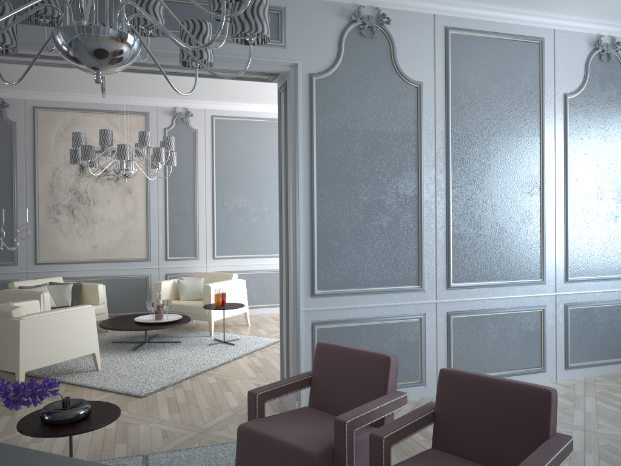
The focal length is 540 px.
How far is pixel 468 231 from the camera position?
151 inches

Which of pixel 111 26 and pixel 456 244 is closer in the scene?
pixel 111 26

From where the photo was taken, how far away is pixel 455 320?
3800 millimetres

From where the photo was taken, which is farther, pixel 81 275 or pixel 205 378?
pixel 81 275

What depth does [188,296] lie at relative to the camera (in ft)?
20.2

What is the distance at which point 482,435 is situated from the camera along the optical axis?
2.03 meters

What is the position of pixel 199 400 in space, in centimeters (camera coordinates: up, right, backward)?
(-122, -77, -372)

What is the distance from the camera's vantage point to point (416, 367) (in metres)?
3.71

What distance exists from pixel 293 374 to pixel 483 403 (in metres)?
1.62

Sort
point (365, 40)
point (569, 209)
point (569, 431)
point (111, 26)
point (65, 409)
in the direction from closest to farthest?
point (111, 26)
point (65, 409)
point (569, 431)
point (365, 40)
point (569, 209)

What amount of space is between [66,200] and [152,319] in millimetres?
2012

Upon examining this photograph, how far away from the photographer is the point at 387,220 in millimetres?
3633

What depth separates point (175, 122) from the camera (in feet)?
22.1

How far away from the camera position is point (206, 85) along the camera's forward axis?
6.01m

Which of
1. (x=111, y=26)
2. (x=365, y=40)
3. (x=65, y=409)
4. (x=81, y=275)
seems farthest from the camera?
(x=81, y=275)

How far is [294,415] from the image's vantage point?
2451 millimetres

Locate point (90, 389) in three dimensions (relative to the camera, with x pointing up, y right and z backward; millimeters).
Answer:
(-1226, -1627, -3969)

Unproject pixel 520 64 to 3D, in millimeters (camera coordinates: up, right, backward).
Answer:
(1175, 1543, -3961)

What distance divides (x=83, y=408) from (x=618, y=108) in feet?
14.0

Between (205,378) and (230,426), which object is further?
(205,378)

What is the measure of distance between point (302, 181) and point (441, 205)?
3.37 ft

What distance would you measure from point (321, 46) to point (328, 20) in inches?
7.2

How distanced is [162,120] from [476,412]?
5621 mm
